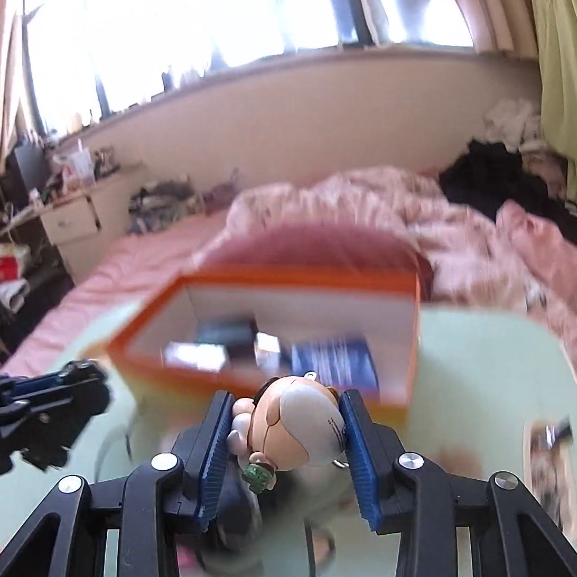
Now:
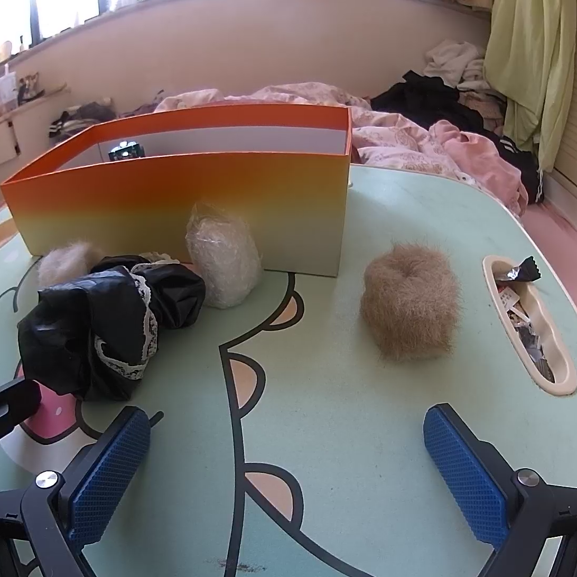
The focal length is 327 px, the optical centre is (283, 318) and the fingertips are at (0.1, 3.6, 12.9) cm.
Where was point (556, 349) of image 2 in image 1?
[568, 512]
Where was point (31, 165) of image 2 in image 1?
[131, 327]
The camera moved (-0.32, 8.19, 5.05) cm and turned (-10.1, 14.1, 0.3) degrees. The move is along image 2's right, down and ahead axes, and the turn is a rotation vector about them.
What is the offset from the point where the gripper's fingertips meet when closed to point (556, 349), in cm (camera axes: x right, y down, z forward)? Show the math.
Match in image 1: (568, 512)
Lens distortion: too large to triangulate
Depth ≈ 13.5 cm
Right of the camera ≈ 15.2 cm
Down from the camera ≈ 1.7 cm
Offset = (right, down, depth) − fingertips = (15.2, 1.7, 13.5) − (0.1, 3.6, 12.9) = (15.1, -1.9, 0.6) cm
Between the fingers? no
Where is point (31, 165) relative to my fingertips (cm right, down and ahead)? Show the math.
Match in image 1: (131, 327)
Lens distortion: too large to triangulate
Depth ≈ 18.2 cm
Right of the camera ≈ -20.2 cm
Down from the camera ≈ -12.2 cm
Offset = (right, down, depth) − fingertips = (-20.2, -12.2, 18.2) − (0.1, 3.6, 12.9) = (-20.3, -15.8, 5.3) cm
Between the fingers? no
